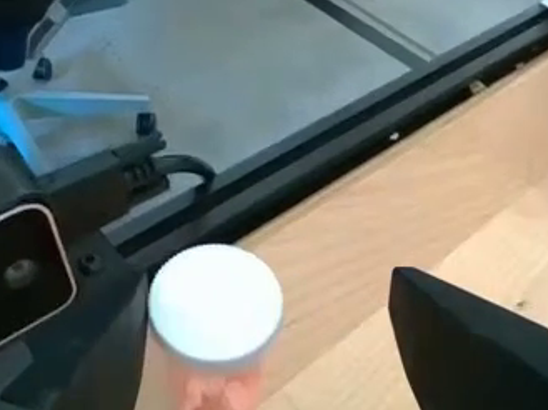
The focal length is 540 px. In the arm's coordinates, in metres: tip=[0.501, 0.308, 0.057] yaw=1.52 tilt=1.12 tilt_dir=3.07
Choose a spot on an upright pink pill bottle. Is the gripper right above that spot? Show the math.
Upright pink pill bottle: pixel (215, 344)
Where the gripper would land: (278, 294)
Offset right in the image ~ -0.012 m
Offset up in the image ~ -0.011 m
Image right, in the arm's axes = (cos(yaw), sin(yaw)) = (cos(1.52), sin(1.52)) = (0.051, 0.999)
Image up, in the arm's axes = (-sin(yaw), cos(yaw)) = (-0.999, 0.051)
Move = offset right * image right + offset up * image up = -0.012 * (0.051, 0.999) + (-0.011) * (-0.999, 0.051) = (0.010, -0.013) m
Goal = tip + move = (0.501, 0.308) + (0.010, -0.013) = (0.511, 0.295) m
Length of the move = sqrt(0.010**2 + (-0.013)**2) = 0.016 m
Lined up (within 0.02 m)? 0.016 < 0.02, so yes
